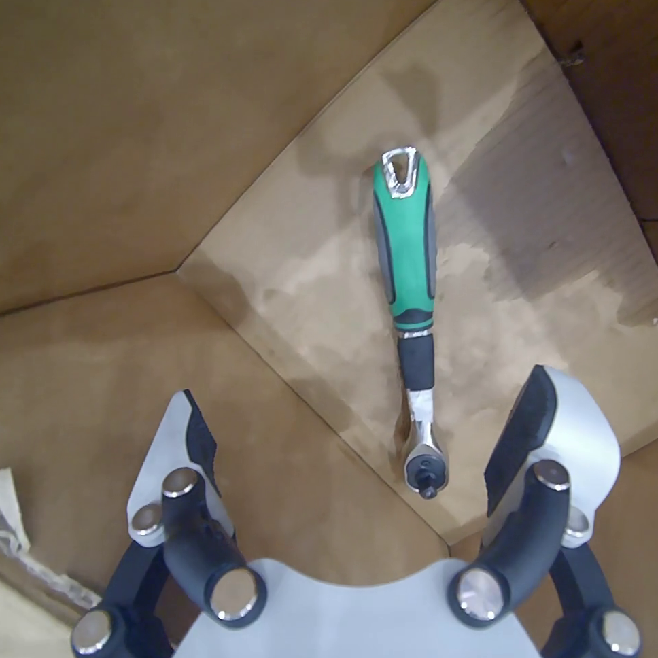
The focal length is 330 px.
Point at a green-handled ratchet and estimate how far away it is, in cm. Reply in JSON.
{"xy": [402, 192], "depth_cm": 14.6}
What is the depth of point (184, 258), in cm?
18.5
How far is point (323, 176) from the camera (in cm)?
16.8
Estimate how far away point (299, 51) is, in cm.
10.2
